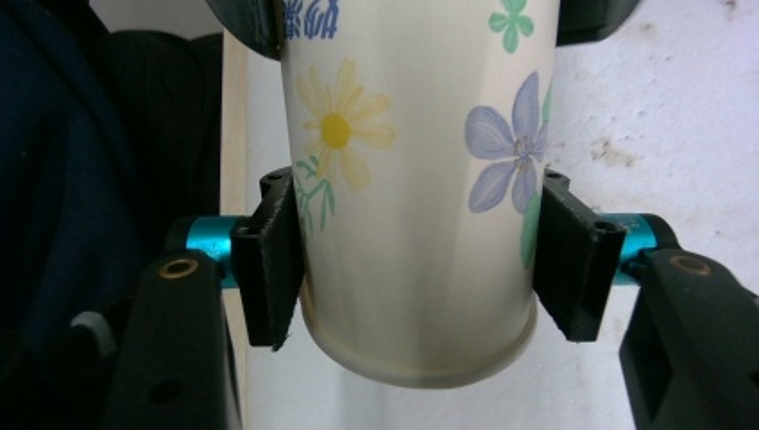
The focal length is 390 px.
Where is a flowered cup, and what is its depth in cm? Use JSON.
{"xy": [417, 76], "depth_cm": 6.5}
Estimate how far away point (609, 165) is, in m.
0.188
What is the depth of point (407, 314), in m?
0.080
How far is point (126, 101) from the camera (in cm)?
28.8
